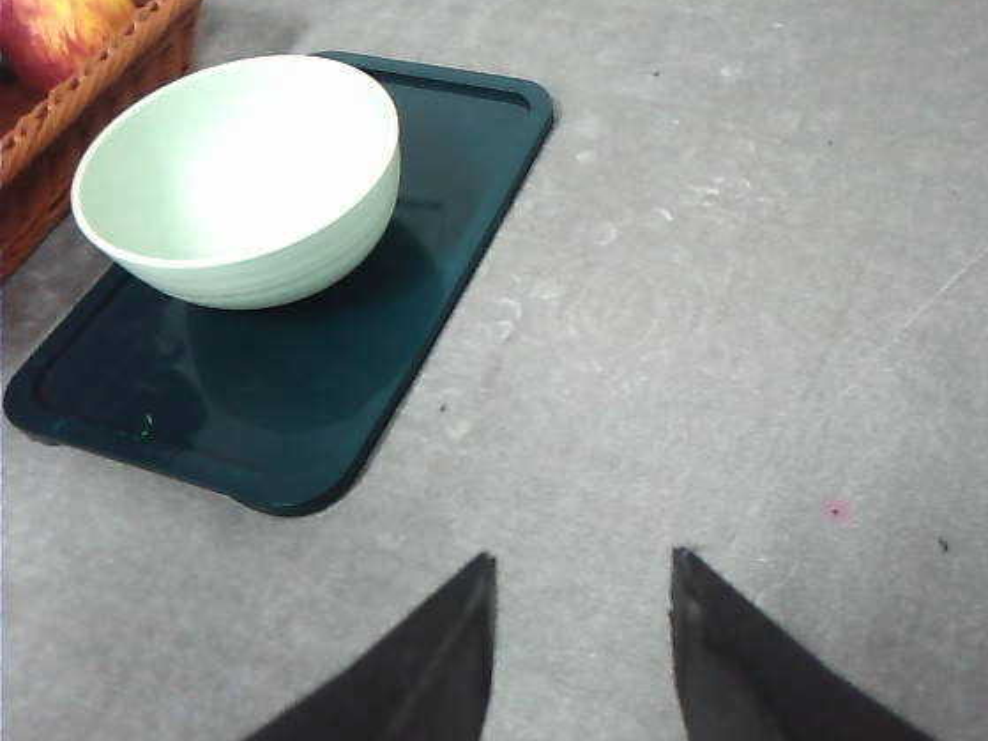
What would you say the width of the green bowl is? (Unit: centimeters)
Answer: Best guess: 13.0 cm.
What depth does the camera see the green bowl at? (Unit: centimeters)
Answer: Somewhere near 38.4 cm.
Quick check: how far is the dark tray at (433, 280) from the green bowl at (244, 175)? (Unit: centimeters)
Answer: It comes to 11.0 cm.
